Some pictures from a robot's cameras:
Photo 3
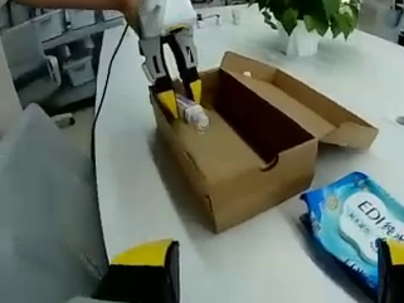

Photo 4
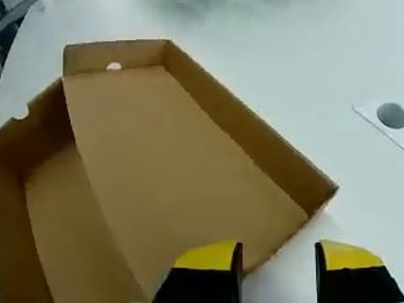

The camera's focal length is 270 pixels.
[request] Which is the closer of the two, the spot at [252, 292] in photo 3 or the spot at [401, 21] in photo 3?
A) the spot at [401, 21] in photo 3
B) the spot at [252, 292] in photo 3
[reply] B
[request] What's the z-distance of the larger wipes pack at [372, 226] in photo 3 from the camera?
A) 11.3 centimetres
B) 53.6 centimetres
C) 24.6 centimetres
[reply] C
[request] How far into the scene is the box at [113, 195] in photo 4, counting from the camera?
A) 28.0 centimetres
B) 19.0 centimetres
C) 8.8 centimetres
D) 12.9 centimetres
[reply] B
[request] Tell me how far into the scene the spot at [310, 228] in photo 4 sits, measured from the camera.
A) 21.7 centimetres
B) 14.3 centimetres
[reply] A
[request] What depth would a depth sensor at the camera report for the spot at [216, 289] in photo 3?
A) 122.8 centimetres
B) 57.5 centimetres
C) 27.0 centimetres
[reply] C
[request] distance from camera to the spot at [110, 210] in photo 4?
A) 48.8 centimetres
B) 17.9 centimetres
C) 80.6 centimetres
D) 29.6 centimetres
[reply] B
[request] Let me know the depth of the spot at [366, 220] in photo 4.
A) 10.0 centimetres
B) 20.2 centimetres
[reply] B
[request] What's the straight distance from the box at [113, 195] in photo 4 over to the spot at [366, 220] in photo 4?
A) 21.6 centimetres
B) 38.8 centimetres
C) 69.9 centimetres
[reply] A
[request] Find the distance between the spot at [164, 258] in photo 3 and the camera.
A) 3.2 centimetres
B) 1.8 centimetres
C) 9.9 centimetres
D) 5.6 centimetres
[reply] C
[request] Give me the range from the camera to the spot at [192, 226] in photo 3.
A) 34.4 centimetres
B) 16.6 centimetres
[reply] A
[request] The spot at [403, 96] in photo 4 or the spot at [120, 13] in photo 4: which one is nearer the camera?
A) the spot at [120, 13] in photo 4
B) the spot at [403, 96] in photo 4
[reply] B
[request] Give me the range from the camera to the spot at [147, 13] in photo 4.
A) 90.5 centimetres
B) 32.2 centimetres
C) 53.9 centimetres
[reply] C
